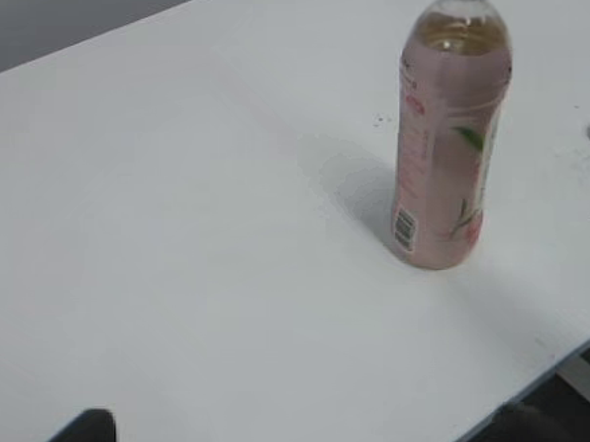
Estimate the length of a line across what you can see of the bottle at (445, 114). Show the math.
Real size ≈ 5.6 cm
Edge pixels: (399, 112), (497, 117)
Size in pixels = √((497 − 399)² + (117 − 112)²) = 98 px
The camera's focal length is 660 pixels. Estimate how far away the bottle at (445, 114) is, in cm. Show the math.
Depth = focal length × real size ÷ size in pixels = 660 × 5.6 ÷ 98 = 37.7 cm
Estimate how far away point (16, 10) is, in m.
0.702
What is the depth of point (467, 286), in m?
0.459
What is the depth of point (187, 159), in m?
0.563
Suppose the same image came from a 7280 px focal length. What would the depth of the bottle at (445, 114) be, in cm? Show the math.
Depth = focal length × real size ÷ size in pixels = 7280 × 5.6 ÷ 98 = 416.0 cm
